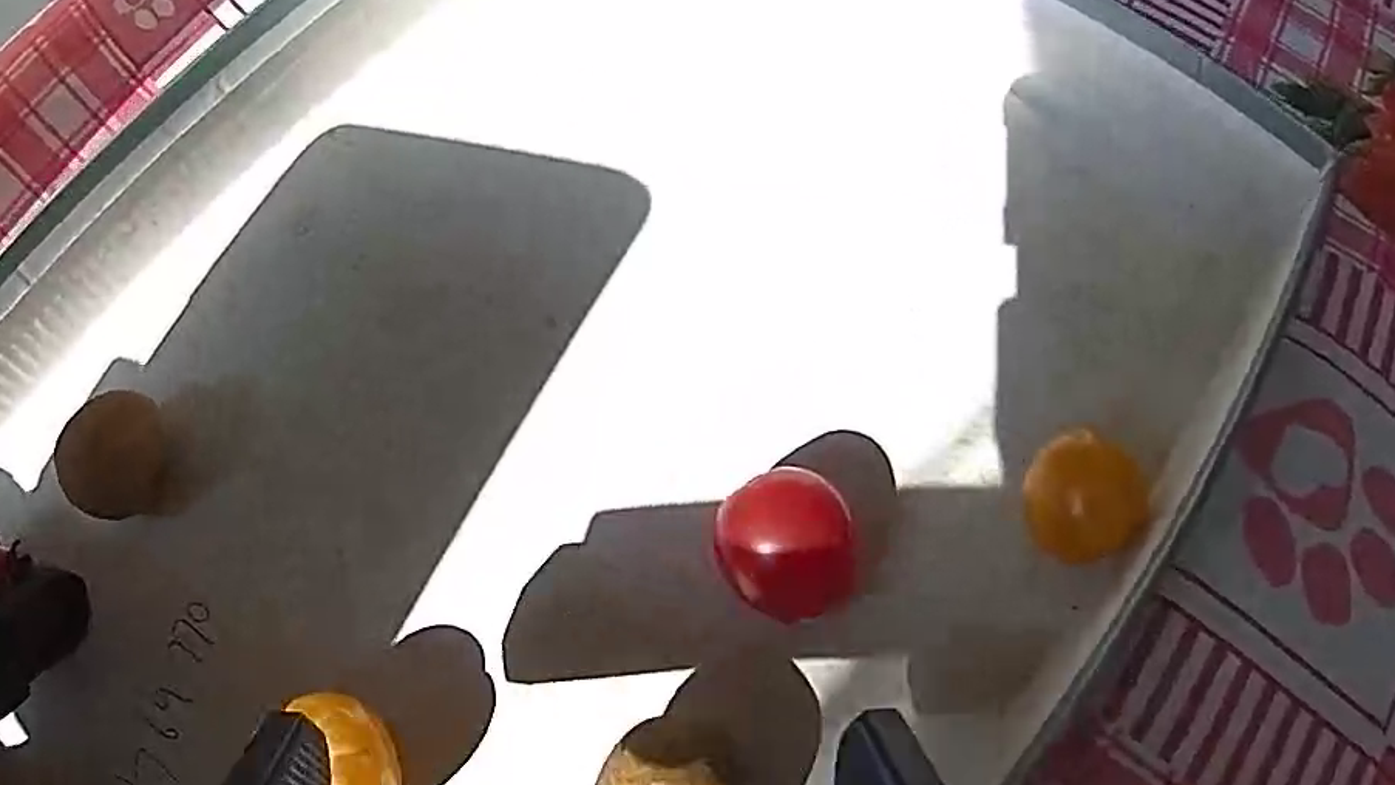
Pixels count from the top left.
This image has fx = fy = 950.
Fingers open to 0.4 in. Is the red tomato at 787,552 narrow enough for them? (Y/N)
N
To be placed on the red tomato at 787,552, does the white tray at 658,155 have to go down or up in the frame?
down
